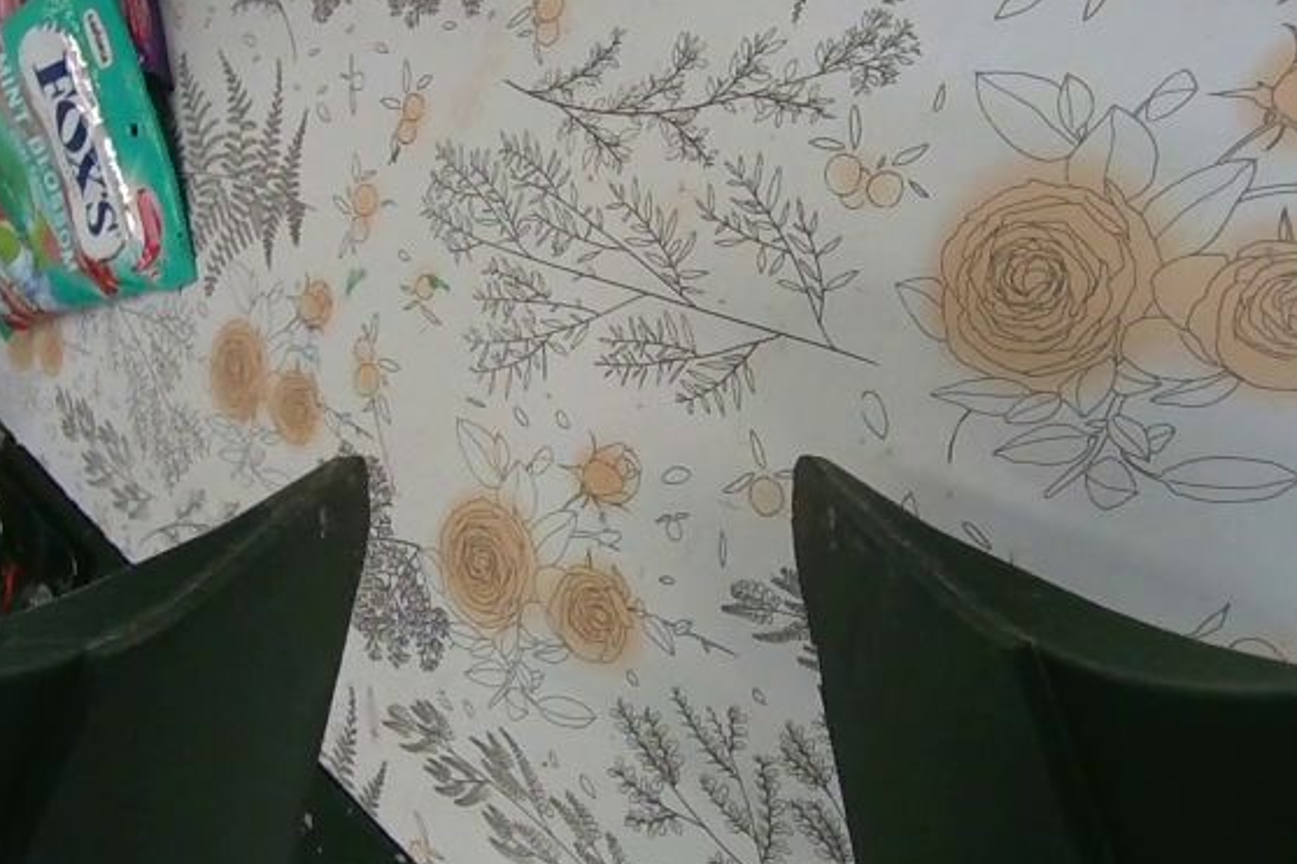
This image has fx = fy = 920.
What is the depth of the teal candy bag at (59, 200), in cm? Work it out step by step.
Physical span: about 12.3 cm
Opposite edges: (1, 24), (94, 303)
Apparent span = sqrt((94 - 1)^2 + (303 - 24)^2) = 294 px
Depth = focal length * physical span / apparent span = 920 * 12.3 / 294 = 38.5 cm
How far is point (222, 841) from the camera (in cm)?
9.1
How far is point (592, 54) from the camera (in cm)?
25.1
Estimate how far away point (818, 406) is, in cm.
21.1
